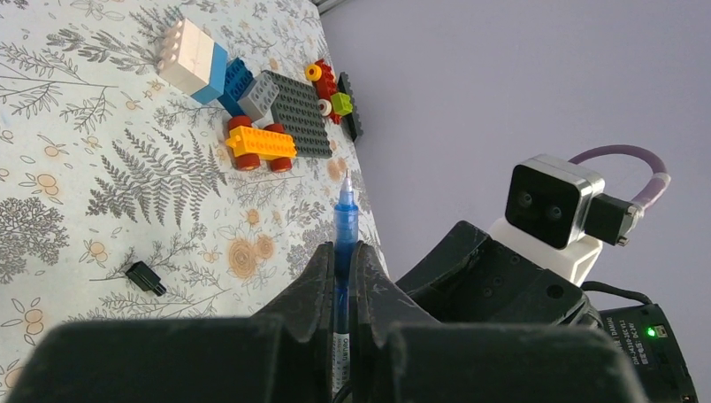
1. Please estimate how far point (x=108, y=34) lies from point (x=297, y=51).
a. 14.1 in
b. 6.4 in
a
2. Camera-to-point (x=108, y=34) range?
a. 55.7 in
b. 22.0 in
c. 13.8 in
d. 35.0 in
c
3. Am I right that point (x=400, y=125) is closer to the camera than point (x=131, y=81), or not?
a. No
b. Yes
a
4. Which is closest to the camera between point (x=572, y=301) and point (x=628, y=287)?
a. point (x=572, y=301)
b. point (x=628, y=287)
a
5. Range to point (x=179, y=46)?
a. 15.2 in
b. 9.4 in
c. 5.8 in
a
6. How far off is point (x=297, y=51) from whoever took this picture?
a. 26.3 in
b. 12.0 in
a
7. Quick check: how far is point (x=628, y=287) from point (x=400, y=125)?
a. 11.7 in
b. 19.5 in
b
